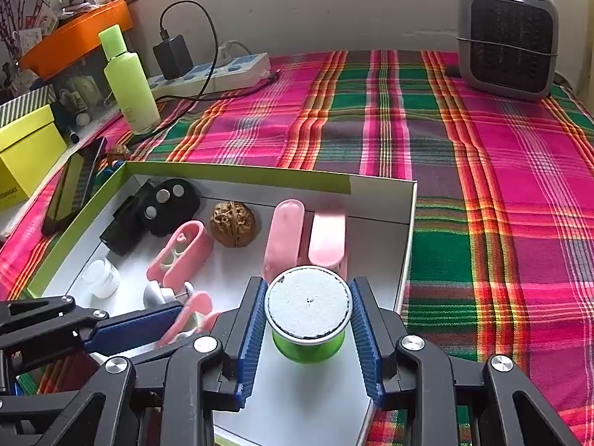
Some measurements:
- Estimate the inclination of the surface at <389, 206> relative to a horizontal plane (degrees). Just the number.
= 88
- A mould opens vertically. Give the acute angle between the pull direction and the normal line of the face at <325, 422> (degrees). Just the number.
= 1
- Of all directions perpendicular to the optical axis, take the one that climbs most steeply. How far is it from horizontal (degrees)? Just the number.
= 43
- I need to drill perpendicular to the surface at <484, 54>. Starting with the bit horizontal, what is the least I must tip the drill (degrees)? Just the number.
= 6
